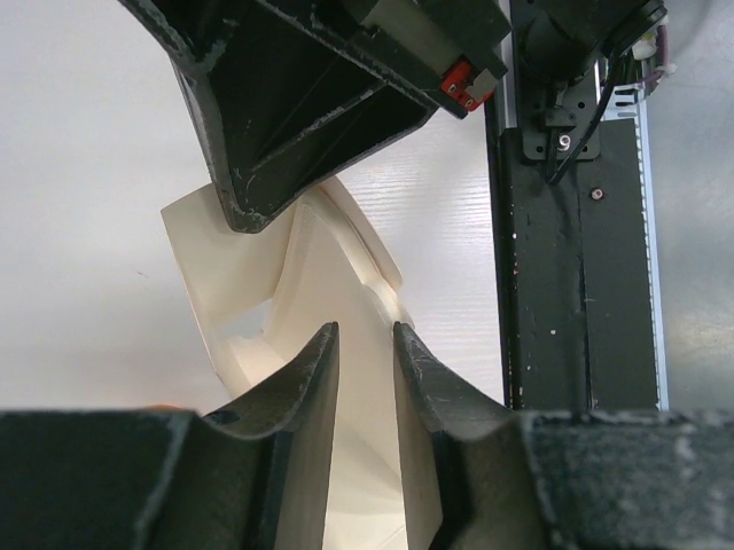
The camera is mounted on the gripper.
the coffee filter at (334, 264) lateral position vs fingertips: left: 1.2 cm
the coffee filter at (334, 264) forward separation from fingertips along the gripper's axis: 3.2 cm
